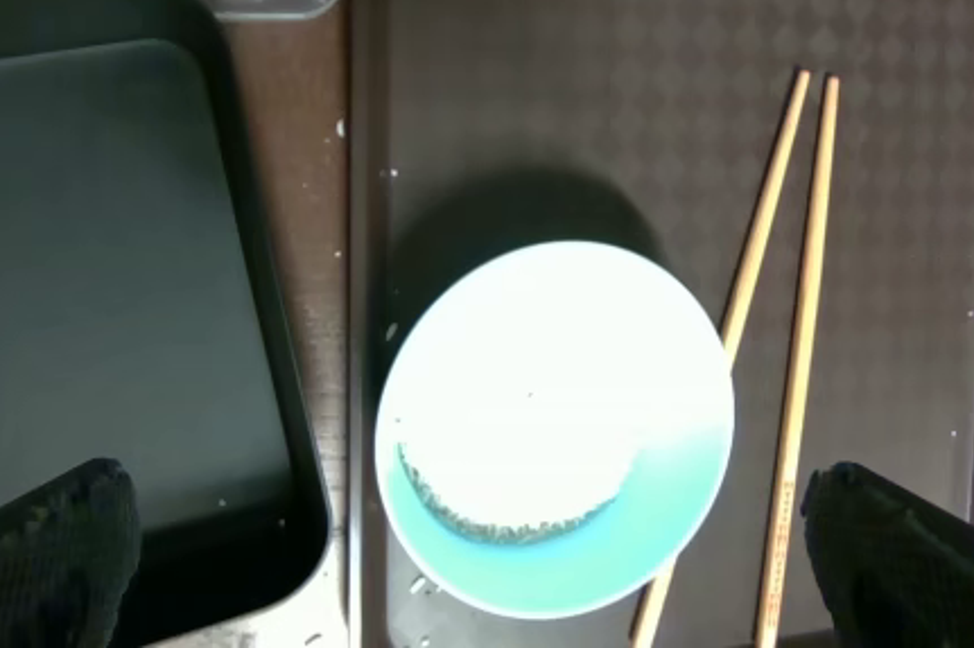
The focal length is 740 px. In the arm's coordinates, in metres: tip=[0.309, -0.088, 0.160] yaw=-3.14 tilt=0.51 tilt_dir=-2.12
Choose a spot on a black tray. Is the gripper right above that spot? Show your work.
Black tray: pixel (5, 244)
Going straight down, the gripper lands at: (330, 325)
Offset right in the image ≈ -0.101 m
Offset up in the image ≈ 0.028 m
Image right, in the arm's axes = (cos(yaw), sin(yaw)) = (cos(-3.14), sin(-3.14)) = (-1.000, -0.002)
Image up, in the arm's axes = (-sin(yaw), cos(yaw)) = (0.002, -1.000)
Move = offset right × image right + offset up × image up = -0.101 × (-1.000, -0.002) + 0.028 × (0.002, -1.000) = (0.101, -0.028) m
Target = tip + move = (0.309, -0.088) + (0.101, -0.028) = (0.410, -0.116) m
Distance to move = √(0.101² + (-0.028)²) = 0.105 m
Lined up (within 0.02 m)? 0.105 ≥ 0.02, so no
